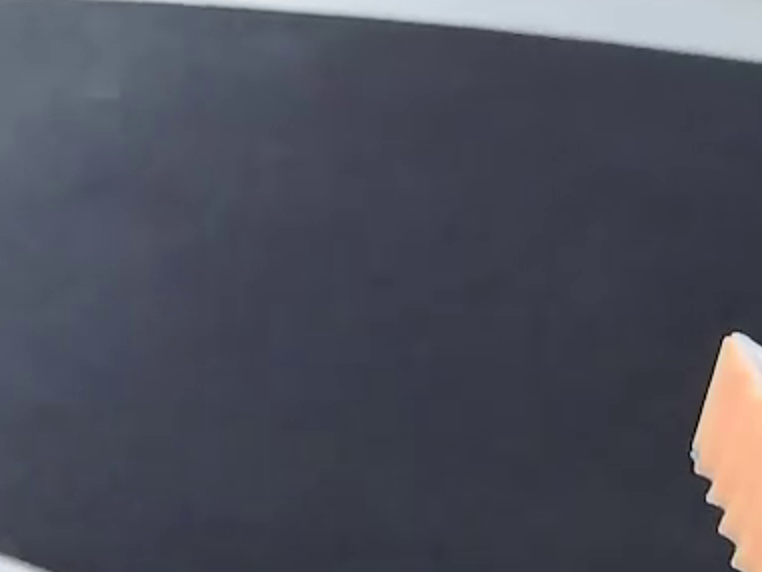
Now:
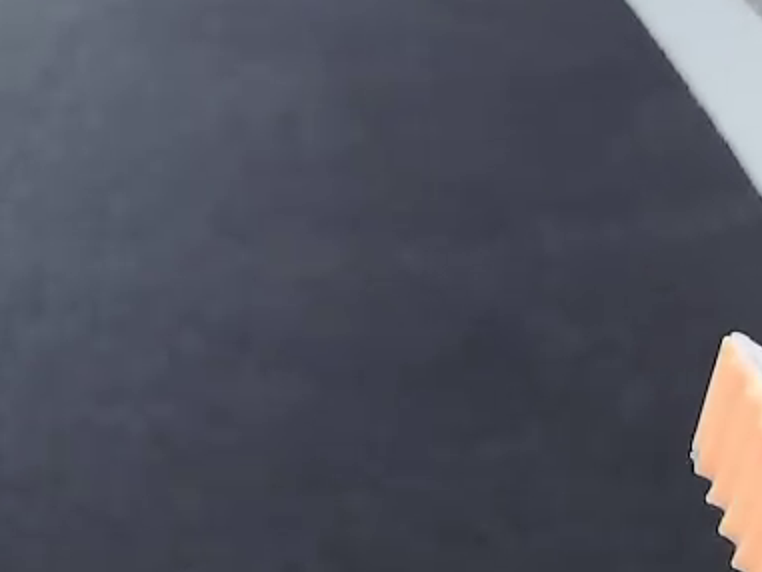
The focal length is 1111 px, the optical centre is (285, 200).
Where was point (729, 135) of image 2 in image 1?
out of view
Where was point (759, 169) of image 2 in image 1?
out of view
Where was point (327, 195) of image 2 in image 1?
[627, 431]
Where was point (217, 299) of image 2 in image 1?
[521, 553]
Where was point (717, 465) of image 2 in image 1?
on the gripper
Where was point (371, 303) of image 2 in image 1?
out of view
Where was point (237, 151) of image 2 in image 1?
[550, 358]
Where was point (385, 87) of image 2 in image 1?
[689, 283]
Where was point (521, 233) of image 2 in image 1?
out of view
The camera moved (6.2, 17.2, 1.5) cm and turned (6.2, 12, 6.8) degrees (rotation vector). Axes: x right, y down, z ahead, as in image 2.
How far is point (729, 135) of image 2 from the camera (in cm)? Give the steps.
Same point in image 1: out of view, so can't triangulate
Estimated depth ~ 62.1 cm
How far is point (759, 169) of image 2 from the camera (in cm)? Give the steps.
Same point in image 1: out of view, so can't triangulate
Estimated depth ~ 58.2 cm
